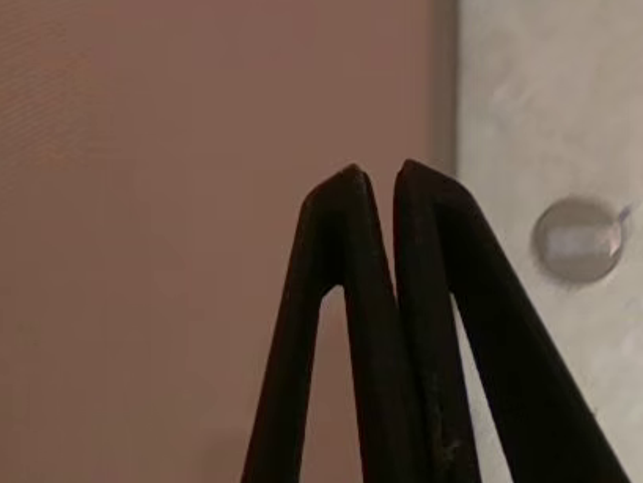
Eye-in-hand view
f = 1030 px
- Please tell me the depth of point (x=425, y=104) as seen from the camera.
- 66.0 centimeters.
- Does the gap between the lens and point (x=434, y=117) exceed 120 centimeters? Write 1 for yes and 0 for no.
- 0
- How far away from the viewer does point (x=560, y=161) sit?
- 71.7 centimeters.
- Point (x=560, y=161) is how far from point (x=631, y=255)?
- 8.2 centimeters.
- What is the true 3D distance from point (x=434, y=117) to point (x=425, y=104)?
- 2.8 centimeters.
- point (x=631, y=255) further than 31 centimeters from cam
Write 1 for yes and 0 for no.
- 1
